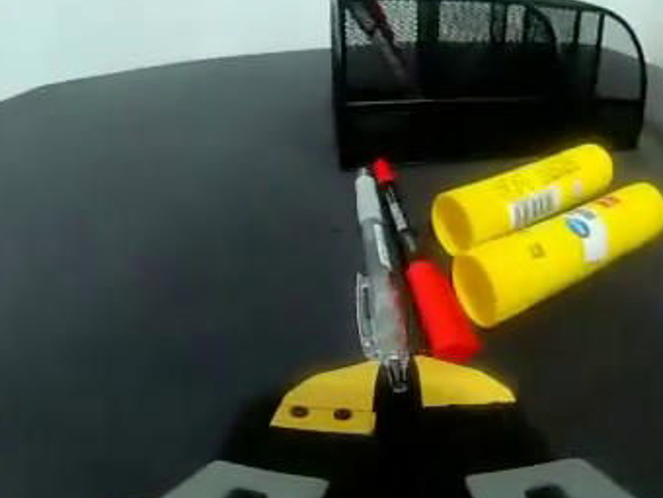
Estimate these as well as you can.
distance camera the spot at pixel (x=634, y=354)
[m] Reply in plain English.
The spot at pixel (x=634, y=354) lies at roughly 0.115 meters from the camera.

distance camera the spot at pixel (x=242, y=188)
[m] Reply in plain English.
The spot at pixel (x=242, y=188) lies at roughly 0.232 meters from the camera.

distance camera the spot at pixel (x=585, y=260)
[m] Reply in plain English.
The spot at pixel (x=585, y=260) lies at roughly 0.135 meters from the camera.

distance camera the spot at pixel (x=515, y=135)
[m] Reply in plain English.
The spot at pixel (x=515, y=135) lies at roughly 0.234 meters from the camera.

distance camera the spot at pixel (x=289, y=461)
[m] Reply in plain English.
The spot at pixel (x=289, y=461) lies at roughly 0.075 meters from the camera.

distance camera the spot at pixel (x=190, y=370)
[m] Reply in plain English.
The spot at pixel (x=190, y=370) lies at roughly 0.136 meters from the camera.

